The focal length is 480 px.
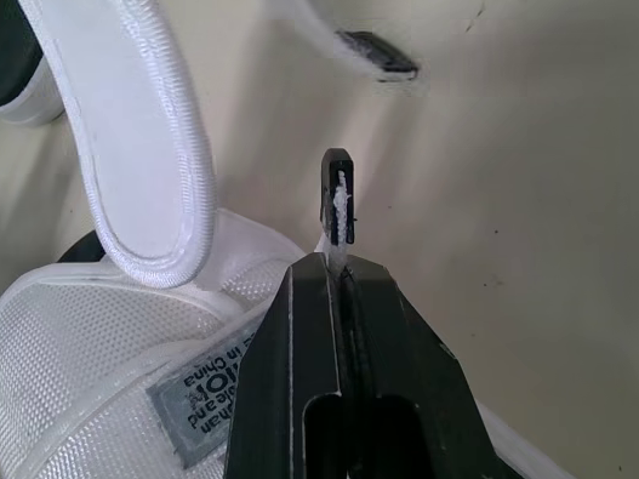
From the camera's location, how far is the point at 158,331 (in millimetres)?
104

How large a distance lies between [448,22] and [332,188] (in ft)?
0.253

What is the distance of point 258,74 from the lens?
0.171 meters

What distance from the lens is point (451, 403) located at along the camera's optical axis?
0.063 metres

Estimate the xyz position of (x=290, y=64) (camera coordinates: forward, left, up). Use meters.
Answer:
(0.164, 0.010, 0.061)

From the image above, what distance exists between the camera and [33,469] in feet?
0.327

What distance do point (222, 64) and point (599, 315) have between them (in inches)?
5.94

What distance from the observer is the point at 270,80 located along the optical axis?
167mm

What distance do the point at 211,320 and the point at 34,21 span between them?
84 mm

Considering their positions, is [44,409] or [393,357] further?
[44,409]

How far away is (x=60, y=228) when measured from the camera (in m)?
0.217

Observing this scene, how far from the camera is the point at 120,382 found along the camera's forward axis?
98mm

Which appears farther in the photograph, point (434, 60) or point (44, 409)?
point (434, 60)

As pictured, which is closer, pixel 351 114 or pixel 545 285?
pixel 545 285

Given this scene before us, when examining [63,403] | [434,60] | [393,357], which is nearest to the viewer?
[393,357]

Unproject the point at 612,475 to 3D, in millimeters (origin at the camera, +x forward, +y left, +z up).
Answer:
(99, -60, -48)

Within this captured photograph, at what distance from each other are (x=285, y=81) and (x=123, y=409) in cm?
11.7

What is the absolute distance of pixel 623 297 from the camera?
10.4 centimetres

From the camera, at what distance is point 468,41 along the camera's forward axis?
13.3 centimetres

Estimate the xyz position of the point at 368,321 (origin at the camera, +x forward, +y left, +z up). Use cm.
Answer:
(7.2, -0.7, -1.2)

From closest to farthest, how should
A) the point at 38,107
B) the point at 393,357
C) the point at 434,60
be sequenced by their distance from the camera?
the point at 393,357 → the point at 434,60 → the point at 38,107

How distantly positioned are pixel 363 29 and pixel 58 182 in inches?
6.46

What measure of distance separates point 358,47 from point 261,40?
43 mm
